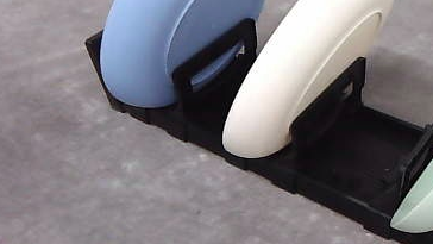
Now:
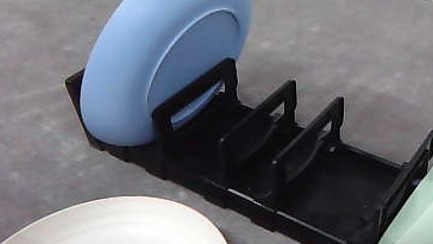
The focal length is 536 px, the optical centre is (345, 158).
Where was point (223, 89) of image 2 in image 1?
[242, 51]
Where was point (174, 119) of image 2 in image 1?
[194, 81]
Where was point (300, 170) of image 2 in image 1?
[320, 133]
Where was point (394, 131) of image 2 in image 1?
[416, 94]
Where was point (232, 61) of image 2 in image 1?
[252, 21]
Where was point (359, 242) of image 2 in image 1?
[381, 204]
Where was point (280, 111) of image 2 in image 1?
hidden
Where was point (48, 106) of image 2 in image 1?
[68, 68]
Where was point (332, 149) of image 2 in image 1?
[353, 111]
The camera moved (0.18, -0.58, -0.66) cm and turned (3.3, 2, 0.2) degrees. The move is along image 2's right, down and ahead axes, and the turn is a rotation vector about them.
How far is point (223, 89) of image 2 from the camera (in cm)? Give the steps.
Same point in image 1: (242, 51)
Lens distortion: small
Corrected for the turn = (242, 51) rotated by (-3.3, -2, -0.2) degrees = (223, 83)
Disparity in y = 83 - 89 = -6 px, too small to triangulate
Depth by eye ≈ 55.5 cm
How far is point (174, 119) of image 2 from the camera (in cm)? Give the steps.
Same point in image 1: (194, 81)
Lens distortion: small
Corrected for the turn = (194, 81) rotated by (-3.3, -2, -0.2) degrees = (174, 112)
Disparity in y = 112 - 119 = -7 px, too small to triangulate
Depth by eye ≈ 49.9 cm
